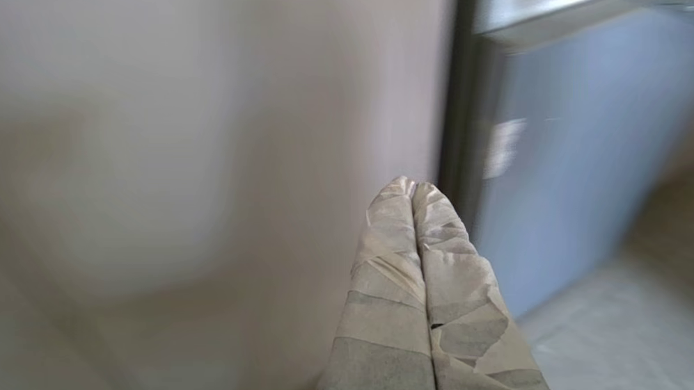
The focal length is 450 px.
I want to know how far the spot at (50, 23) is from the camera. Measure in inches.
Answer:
14.6 in
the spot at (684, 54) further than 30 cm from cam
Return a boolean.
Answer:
True
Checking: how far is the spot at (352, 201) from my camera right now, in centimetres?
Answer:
67.1 cm
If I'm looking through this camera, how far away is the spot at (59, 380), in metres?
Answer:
0.576 m
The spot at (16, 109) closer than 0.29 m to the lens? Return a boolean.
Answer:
False
